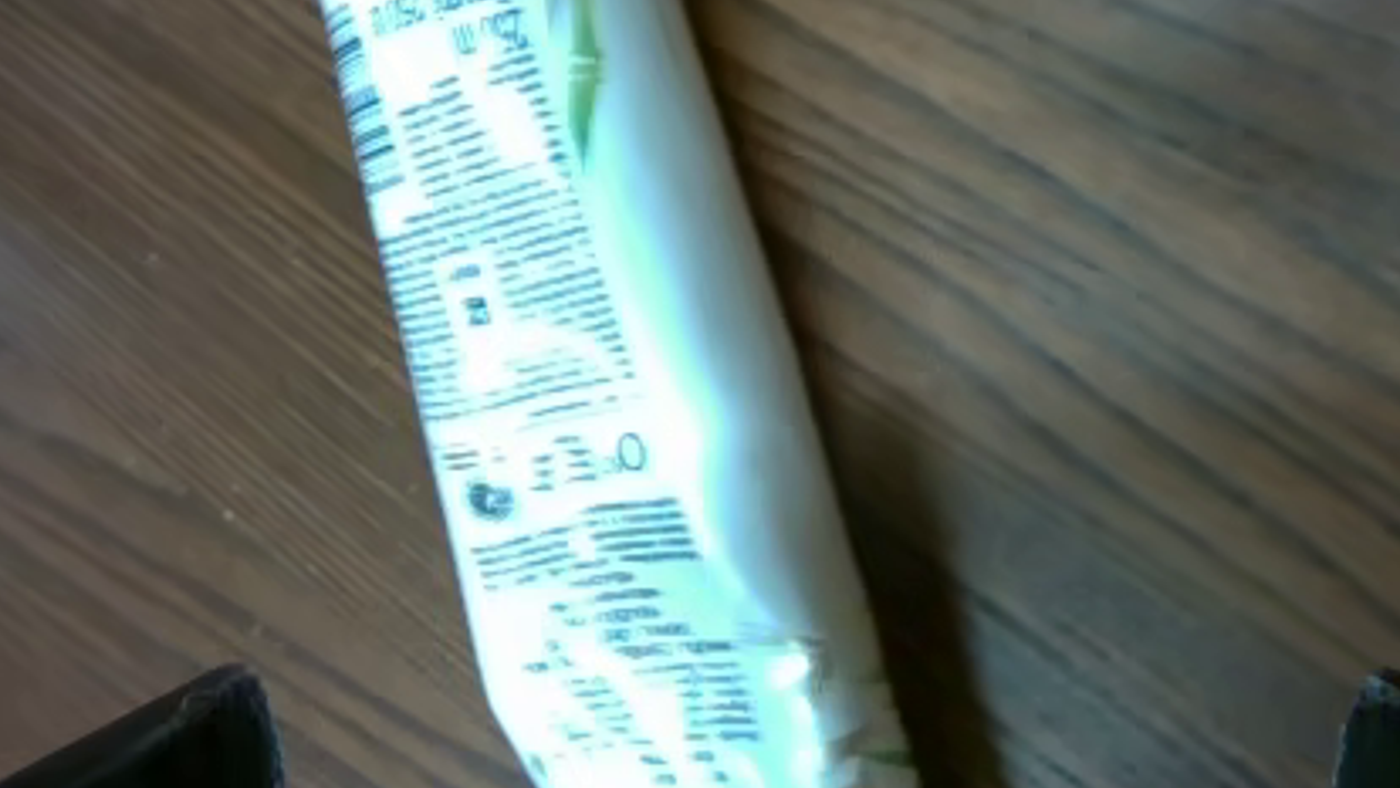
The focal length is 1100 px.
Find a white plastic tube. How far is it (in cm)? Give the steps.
Position in the image: (650, 549)
Endpoints: (430, 459), (790, 354)
Apparent span = √((790 − 430)² + (459 − 354)²) = 375 px
Actual span ≈ 5.6 cm
Distance from the camera = focal length × actual span / apparent span = 1100 × 5.6 / 375 = 16.4 cm
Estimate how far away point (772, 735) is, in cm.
15.7
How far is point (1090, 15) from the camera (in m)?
0.155
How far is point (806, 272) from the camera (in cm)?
17.8
